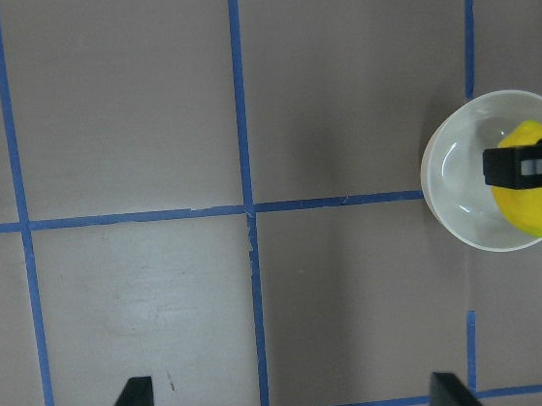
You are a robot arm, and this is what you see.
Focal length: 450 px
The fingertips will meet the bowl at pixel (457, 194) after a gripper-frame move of 20.4 cm right, 5.1 cm up and 33.4 cm forward.
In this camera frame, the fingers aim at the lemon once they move up.
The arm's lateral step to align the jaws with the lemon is 22.9 cm right.
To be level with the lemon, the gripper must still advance 23.9 cm.
